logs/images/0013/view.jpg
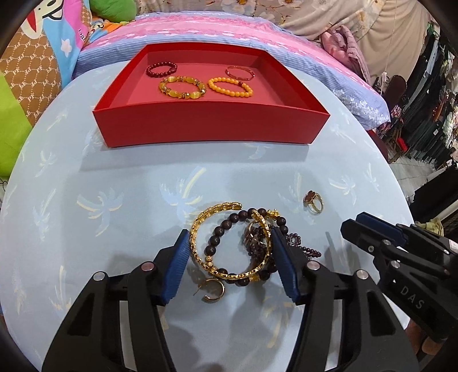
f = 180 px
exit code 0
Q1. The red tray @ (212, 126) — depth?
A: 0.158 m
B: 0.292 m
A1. A: 0.158 m

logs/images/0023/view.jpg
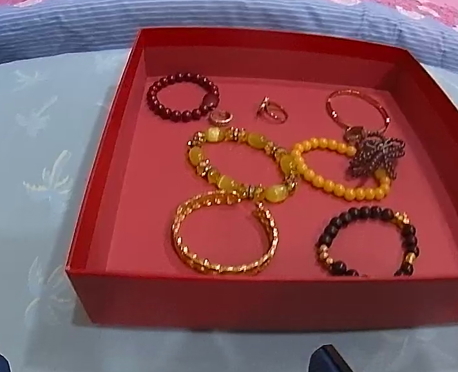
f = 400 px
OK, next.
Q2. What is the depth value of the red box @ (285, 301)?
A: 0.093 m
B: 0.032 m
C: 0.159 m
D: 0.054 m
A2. C: 0.159 m

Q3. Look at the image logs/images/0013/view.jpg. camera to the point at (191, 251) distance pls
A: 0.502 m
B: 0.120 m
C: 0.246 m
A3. B: 0.120 m

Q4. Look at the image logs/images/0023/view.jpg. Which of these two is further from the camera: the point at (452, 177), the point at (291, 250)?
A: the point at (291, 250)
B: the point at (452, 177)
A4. B: the point at (452, 177)

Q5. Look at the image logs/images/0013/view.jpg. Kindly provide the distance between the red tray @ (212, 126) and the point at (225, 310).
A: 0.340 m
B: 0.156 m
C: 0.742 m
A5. B: 0.156 m

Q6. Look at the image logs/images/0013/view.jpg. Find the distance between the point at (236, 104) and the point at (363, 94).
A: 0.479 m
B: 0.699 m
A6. B: 0.699 m

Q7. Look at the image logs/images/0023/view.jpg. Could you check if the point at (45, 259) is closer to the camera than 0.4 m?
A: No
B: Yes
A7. B: Yes

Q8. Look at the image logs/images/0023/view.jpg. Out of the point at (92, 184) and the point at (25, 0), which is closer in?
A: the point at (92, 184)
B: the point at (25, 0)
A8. A: the point at (92, 184)

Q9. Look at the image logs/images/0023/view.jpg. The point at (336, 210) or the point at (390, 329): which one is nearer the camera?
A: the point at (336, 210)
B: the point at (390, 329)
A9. B: the point at (390, 329)

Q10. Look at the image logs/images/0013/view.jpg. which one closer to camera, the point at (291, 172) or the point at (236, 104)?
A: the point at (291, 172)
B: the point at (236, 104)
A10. B: the point at (236, 104)

